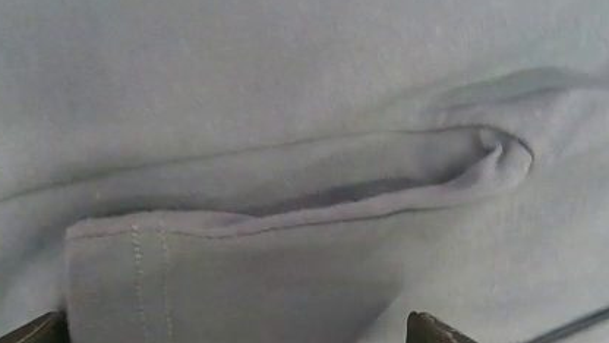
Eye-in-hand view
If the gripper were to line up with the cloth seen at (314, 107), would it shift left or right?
right

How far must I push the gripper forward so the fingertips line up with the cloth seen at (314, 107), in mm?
37 mm more.

